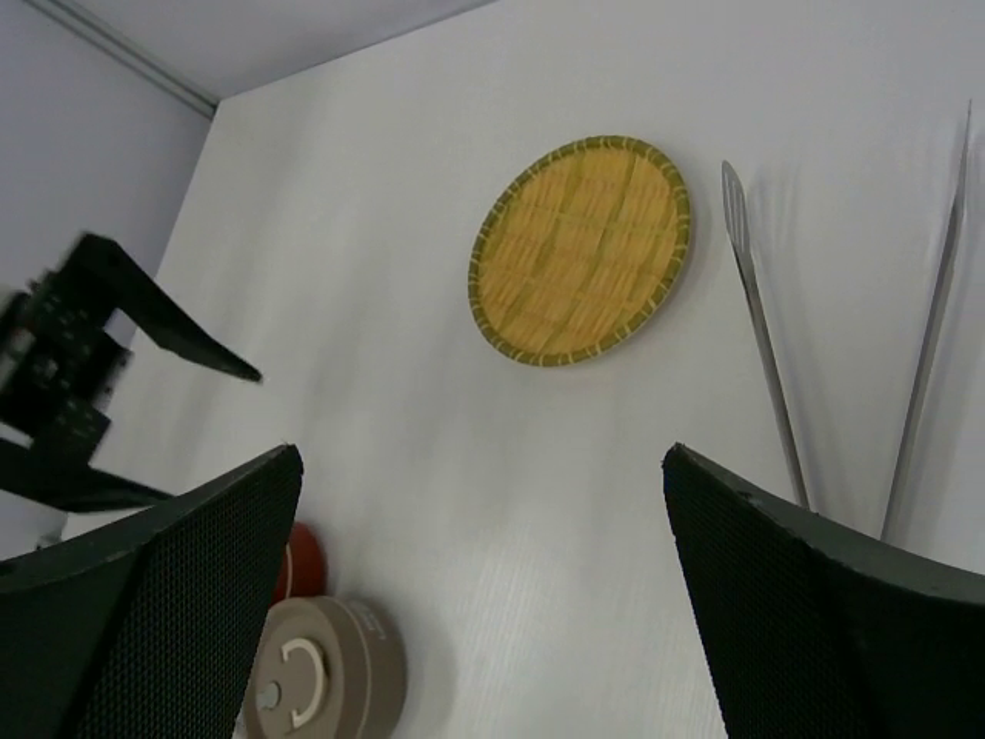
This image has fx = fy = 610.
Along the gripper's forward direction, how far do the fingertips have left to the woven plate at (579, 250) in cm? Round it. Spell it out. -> twenty-seven centimetres
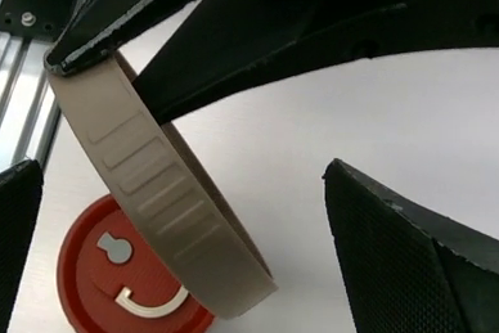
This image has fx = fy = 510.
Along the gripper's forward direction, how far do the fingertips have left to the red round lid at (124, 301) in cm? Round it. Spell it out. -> three centimetres
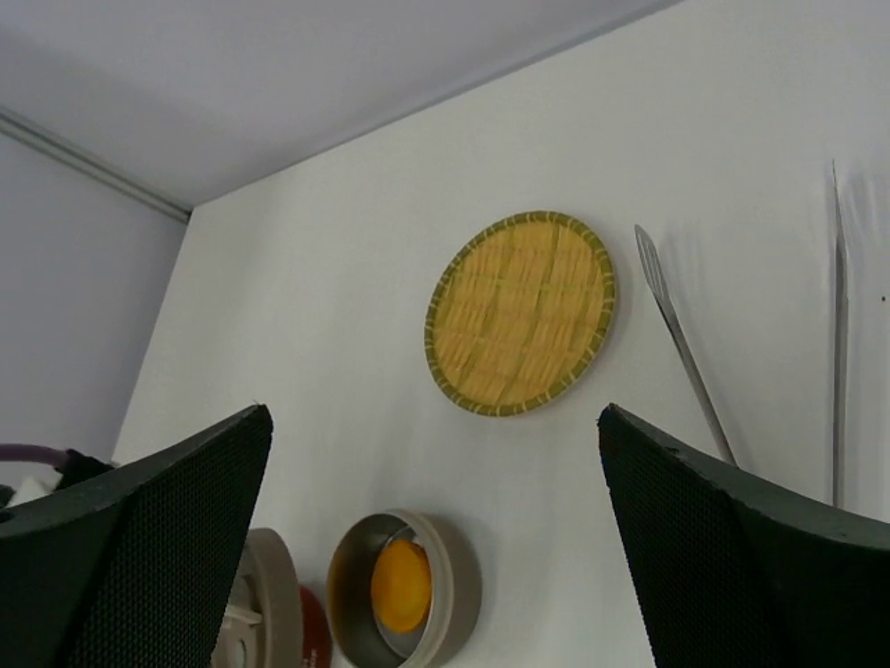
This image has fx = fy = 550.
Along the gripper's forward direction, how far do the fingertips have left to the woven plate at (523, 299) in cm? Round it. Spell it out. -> twenty-four centimetres
